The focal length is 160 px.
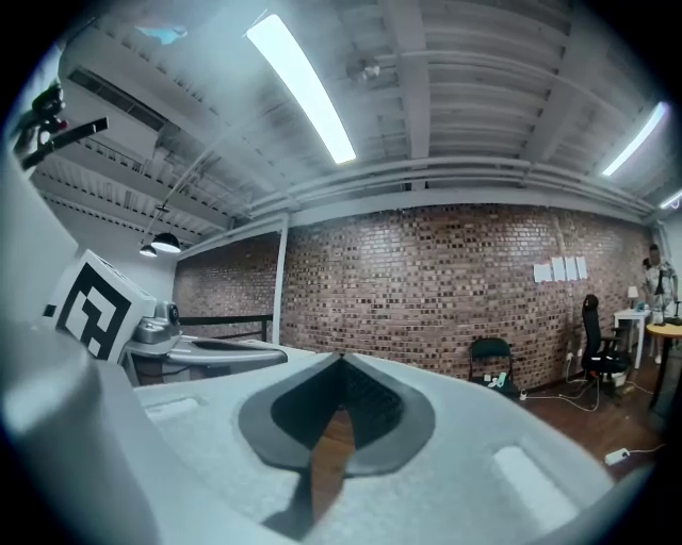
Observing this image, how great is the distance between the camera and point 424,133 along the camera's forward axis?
1085 mm

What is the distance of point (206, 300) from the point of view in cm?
307.7

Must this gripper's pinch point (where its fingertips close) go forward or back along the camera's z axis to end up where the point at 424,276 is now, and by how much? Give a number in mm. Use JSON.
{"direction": "forward", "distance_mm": 1607}

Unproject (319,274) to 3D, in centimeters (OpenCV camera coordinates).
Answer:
(-33.5, -2.4, 216.9)

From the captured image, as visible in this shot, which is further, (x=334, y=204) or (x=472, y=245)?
(x=334, y=204)

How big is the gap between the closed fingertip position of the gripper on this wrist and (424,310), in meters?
1.820

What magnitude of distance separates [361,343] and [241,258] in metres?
2.665

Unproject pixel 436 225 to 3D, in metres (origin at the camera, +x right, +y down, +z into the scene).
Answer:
(1.116, -0.615, 1.750)

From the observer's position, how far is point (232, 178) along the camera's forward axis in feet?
6.511

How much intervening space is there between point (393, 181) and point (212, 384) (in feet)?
7.086

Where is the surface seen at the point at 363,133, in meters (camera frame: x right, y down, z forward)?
(0.223, -1.589, 1.449)

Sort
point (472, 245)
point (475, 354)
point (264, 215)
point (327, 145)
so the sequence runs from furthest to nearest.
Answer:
point (264, 215) > point (472, 245) > point (475, 354) > point (327, 145)

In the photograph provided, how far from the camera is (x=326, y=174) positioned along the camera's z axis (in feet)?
6.927

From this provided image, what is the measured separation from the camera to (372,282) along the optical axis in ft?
6.254

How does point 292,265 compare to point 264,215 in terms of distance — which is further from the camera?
point 264,215

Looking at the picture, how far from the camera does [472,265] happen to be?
1.540 metres

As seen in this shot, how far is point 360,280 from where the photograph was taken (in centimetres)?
196.1

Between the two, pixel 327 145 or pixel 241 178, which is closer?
pixel 327 145

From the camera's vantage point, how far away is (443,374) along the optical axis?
1458 mm

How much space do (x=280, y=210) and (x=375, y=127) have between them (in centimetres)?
191.5

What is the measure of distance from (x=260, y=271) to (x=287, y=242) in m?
0.702

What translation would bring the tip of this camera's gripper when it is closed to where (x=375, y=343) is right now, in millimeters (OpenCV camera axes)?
(374, 729, 1667)

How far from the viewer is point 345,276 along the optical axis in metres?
2.036

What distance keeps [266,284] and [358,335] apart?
1649mm

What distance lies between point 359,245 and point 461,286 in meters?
1.308

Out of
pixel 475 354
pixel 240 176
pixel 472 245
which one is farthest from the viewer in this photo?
pixel 240 176

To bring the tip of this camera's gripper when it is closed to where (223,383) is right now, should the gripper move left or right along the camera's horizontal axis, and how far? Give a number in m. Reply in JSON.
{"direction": "left", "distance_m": 0.056}
